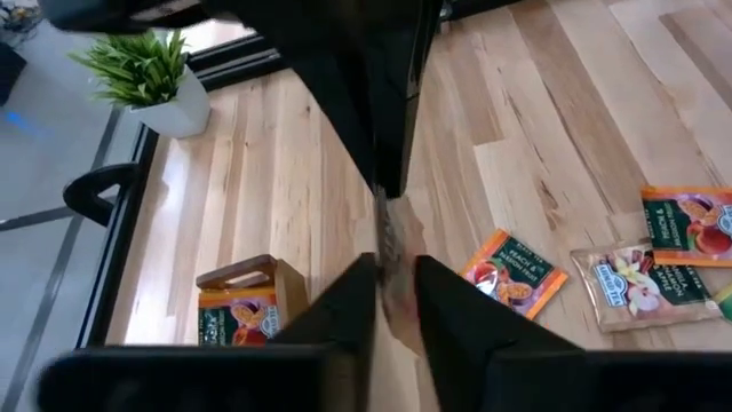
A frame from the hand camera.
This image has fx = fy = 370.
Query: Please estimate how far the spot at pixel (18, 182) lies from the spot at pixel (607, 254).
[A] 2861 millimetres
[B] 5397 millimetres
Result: A
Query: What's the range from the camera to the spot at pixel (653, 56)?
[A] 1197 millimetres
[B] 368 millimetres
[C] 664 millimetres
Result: B
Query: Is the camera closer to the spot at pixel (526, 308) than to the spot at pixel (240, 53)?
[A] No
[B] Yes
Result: B
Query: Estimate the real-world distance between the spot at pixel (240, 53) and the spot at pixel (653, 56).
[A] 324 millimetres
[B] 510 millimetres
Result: B
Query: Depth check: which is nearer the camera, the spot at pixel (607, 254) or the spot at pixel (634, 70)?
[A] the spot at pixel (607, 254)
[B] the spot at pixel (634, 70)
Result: A
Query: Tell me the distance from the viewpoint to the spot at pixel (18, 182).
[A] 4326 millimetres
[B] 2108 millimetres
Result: B
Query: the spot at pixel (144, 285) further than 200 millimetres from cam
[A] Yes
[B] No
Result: A
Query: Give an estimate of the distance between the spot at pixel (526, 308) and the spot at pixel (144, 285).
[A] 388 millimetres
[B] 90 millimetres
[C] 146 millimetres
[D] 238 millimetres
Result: A
